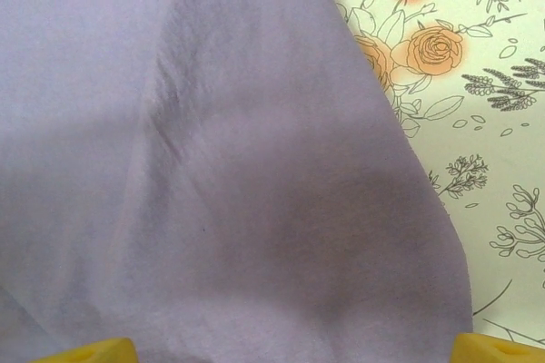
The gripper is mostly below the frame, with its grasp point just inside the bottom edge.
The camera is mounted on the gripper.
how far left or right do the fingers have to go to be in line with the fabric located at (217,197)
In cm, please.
Close to 3.8cm to the left.

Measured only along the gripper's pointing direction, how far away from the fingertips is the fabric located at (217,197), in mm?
Roughly 105mm.

